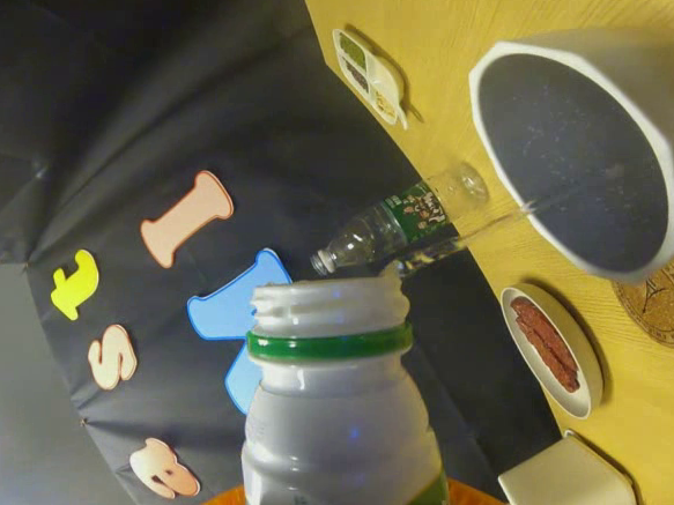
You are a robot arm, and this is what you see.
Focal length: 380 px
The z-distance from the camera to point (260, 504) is 69 mm.
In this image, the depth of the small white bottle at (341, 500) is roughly 63 mm.
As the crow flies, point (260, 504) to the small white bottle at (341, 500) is 22 mm.
